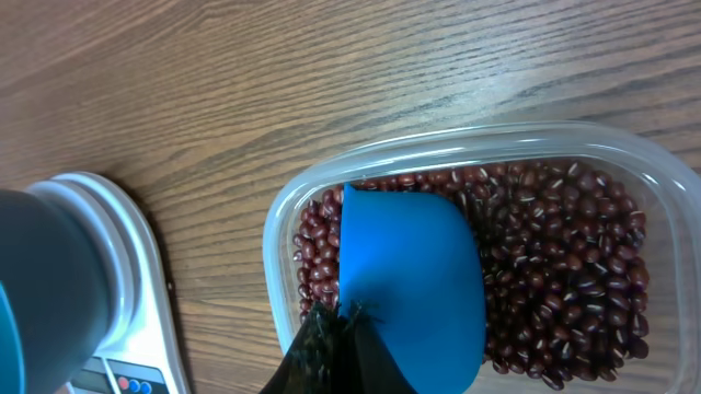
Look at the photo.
Point (620,229) — depth? [m] A rough figure will do.
Answer: 0.13
If I'm looking through this camera, how far away is point (25,240)? [m] A rough figure will do.
Answer: 0.21
Could you estimate how far point (176,299) is from the camera? [m] A rough figure will do.
Answer: 0.29
What's the distance from my viewpoint to point (41,151)? [m] A rough figure will do.
Answer: 0.33
In terms of distance from the camera, by what margin does point (195,363) exceed point (433,87)? [m] A rough figure will do.
Answer: 0.11
